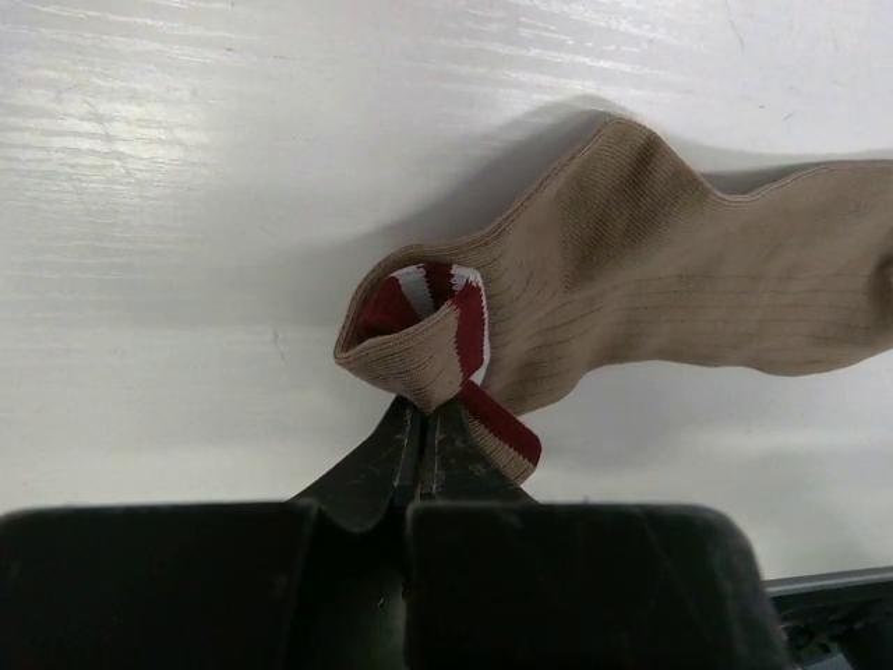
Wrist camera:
- Please say if the tan sock is on the left or right of the tool.
A) left B) right
- B
- depth from camera for the tan sock
A) 157 millimetres B) 82 millimetres
- A
